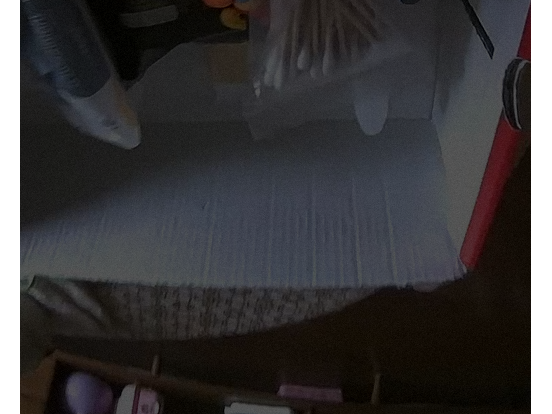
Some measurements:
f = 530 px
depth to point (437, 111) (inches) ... 10.7
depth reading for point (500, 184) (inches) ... 7.3
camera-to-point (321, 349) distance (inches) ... 67.7
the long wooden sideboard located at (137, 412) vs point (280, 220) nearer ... point (280, 220)
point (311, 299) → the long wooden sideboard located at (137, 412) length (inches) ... 50.0
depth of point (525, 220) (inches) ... 47.9
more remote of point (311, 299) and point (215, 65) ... point (311, 299)
